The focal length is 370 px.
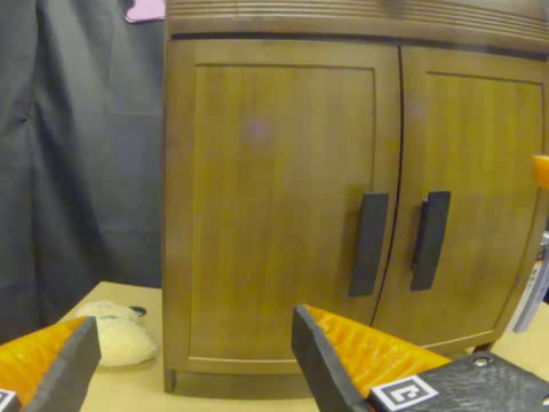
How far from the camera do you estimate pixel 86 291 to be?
1007 millimetres

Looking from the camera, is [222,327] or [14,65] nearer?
[222,327]

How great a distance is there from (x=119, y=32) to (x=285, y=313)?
3.207 ft

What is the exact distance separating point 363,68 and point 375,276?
0.933ft

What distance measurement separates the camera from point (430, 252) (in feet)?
1.46

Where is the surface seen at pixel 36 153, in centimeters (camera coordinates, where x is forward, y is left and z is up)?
(91.2, 70.4, 15.1)

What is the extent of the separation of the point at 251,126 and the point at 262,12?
0.16 meters

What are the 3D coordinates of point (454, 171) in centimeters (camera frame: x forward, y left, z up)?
(44.4, -24.1, 3.8)

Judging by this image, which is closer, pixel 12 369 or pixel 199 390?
pixel 12 369

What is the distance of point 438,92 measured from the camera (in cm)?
41.7

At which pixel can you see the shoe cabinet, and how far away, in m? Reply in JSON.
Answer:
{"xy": [355, 171], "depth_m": 0.452}

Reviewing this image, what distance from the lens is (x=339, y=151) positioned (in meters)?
0.44

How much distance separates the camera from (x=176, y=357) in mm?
509

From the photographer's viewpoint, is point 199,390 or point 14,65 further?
point 14,65

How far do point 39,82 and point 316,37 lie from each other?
3.015 feet

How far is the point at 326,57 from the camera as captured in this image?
0.41 meters

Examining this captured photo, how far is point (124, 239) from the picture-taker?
99.0 cm

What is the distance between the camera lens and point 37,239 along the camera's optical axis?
0.96 m
